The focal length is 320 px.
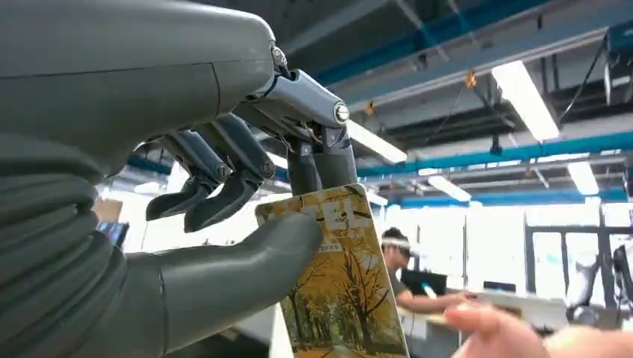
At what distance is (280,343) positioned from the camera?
1.502 ft

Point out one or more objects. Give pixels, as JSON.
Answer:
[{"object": "card", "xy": [339, 290]}]

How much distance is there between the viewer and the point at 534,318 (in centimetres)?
202.5

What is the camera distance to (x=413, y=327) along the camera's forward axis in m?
2.233
